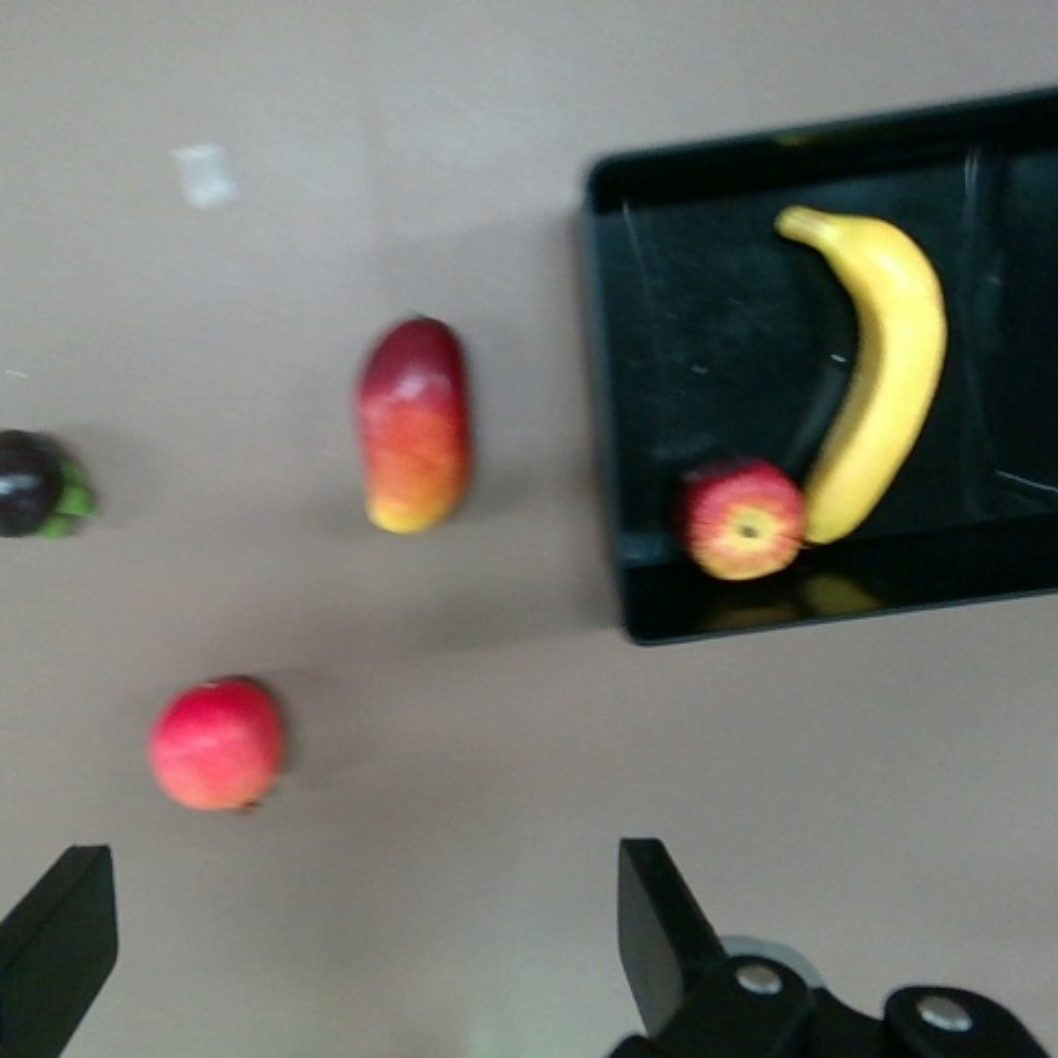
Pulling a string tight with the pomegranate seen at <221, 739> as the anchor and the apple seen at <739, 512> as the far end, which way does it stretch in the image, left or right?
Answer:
right
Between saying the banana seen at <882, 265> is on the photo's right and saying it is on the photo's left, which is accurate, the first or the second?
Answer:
the first
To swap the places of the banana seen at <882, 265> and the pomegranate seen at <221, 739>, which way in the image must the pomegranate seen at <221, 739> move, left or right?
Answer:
right
